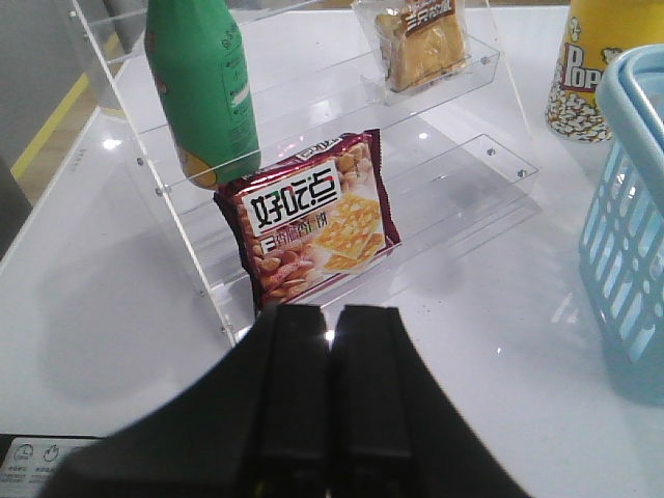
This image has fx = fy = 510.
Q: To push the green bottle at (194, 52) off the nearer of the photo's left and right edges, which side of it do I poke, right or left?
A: Right.
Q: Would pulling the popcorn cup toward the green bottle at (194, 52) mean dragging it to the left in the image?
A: Yes.
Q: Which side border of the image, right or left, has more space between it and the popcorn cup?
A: Left.
